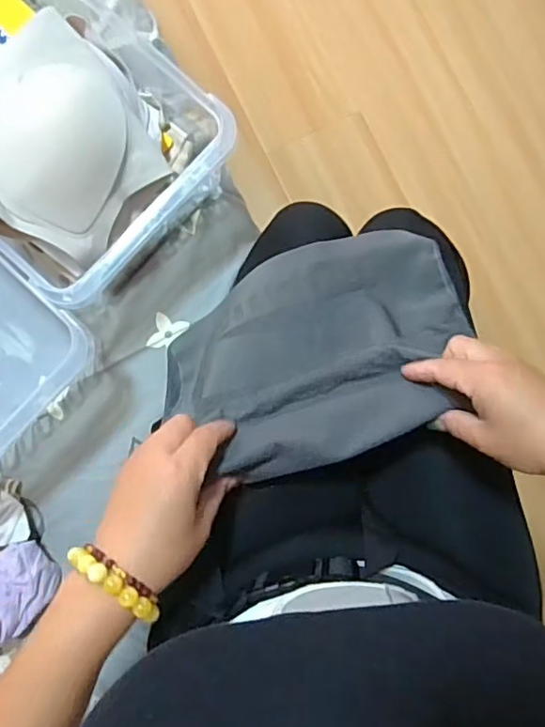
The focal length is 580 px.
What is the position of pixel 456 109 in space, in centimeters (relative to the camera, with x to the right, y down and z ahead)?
(35.3, -48.8, 111.7)

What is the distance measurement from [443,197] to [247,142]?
0.385 metres

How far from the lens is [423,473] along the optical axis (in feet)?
1.717

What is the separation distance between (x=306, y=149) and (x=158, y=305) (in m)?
0.627

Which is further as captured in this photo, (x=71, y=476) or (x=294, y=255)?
(x=71, y=476)

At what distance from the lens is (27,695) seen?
0.352 metres

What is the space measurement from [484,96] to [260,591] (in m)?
1.056

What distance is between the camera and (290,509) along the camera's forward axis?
1.808 ft

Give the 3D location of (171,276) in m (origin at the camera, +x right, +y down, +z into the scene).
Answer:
(-0.106, -0.091, 0.610)

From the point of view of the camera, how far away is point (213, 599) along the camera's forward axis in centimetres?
46.5

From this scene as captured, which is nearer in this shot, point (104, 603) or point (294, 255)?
point (104, 603)

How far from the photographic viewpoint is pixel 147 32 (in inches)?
26.06

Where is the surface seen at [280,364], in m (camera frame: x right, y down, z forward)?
(0.007, 0.001, 0.505)

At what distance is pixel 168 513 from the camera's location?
0.391m

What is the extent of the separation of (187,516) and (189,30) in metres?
1.039

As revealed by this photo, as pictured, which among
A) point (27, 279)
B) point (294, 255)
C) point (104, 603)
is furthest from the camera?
point (294, 255)

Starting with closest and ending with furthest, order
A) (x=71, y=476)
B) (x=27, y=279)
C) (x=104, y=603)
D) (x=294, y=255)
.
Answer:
(x=104, y=603), (x=27, y=279), (x=294, y=255), (x=71, y=476)

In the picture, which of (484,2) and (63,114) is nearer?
(63,114)

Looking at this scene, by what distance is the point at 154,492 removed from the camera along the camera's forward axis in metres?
0.400

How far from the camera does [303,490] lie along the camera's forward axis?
55.5 centimetres

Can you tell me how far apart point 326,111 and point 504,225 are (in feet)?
1.322

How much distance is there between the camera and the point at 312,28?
112.7cm

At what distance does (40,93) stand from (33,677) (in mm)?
447
